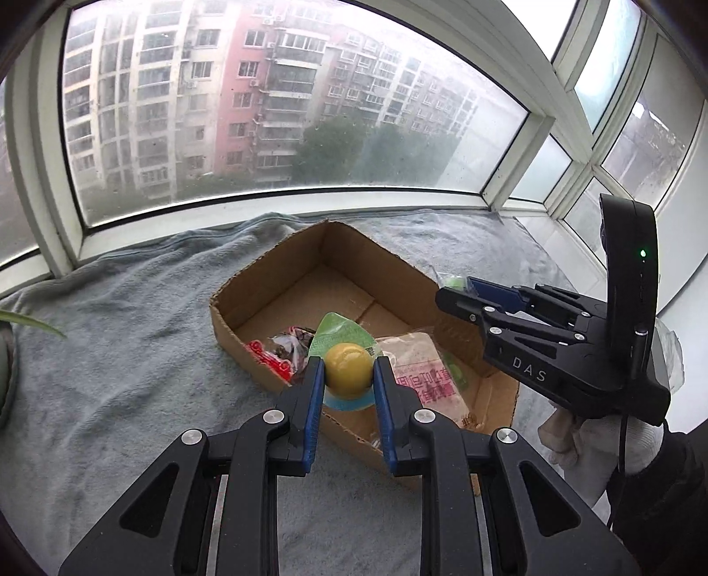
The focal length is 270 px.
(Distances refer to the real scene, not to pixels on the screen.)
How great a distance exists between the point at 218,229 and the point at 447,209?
17.79 inches

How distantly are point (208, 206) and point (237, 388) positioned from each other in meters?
0.23

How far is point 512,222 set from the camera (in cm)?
66.4

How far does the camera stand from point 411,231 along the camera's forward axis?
43.4 centimetres

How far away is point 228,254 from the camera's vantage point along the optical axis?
0.28 metres

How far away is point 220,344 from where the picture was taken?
0.22 m

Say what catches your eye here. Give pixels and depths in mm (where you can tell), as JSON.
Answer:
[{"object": "open cardboard box", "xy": [283, 284], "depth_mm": 268}, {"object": "yellow jelly cup", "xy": [347, 368], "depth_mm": 120}, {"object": "grey blanket", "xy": [110, 355]}]

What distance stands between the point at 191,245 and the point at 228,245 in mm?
46

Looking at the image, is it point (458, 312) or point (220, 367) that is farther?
point (220, 367)

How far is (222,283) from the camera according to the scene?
0.866 ft

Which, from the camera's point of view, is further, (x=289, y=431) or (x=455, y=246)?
(x=455, y=246)

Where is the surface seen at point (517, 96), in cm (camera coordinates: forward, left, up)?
(36.8, -34.7, 40.5)

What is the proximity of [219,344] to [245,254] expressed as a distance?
117 mm

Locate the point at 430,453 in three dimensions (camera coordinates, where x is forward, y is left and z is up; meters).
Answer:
(0.063, -0.023, -0.043)

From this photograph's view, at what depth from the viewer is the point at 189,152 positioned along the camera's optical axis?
241mm

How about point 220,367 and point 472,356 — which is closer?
point 220,367

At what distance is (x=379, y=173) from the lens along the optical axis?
1.401ft

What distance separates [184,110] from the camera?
198 mm
